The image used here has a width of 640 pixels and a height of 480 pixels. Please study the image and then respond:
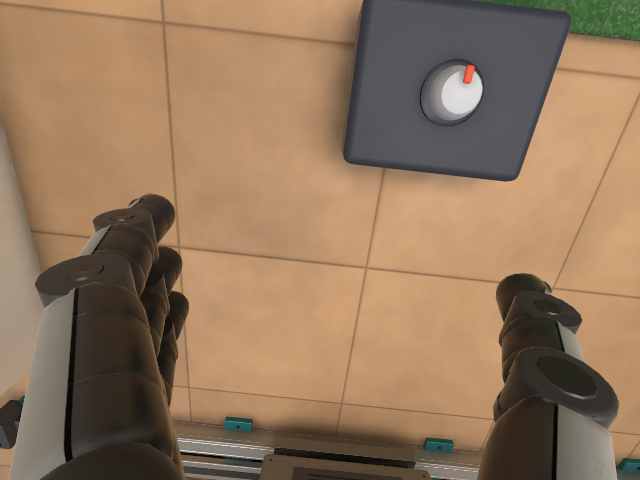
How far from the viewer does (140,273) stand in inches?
3.28

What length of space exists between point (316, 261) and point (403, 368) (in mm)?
285

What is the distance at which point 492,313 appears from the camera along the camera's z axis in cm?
56.4

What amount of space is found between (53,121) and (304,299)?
1.540 ft

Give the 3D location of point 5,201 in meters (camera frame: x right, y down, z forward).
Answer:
(-0.481, -0.059, 0.484)

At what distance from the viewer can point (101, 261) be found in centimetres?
7.5

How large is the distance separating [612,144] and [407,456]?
65.7 cm

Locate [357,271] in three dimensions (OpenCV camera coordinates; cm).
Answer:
(6.4, 5.4, 54.1)

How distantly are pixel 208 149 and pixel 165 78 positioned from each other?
4.17 inches

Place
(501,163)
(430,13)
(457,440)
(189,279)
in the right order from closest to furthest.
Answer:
(430,13) < (501,163) < (189,279) < (457,440)

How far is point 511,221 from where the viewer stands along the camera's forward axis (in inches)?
19.65

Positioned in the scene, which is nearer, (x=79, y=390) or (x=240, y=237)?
(x=79, y=390)

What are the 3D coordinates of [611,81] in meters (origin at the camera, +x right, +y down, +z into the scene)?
(0.388, -0.211, 0.422)

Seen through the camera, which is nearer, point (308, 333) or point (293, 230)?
point (293, 230)

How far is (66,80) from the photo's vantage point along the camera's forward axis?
0.44 meters

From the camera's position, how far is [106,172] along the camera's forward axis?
490 millimetres

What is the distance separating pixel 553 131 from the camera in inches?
17.61

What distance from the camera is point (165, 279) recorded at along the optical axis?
4.66 inches

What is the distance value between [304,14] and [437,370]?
0.63 meters

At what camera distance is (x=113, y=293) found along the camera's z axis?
6.5 centimetres

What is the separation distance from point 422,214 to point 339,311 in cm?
22.4

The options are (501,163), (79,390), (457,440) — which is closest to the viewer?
(79,390)

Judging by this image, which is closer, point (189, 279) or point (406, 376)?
point (189, 279)
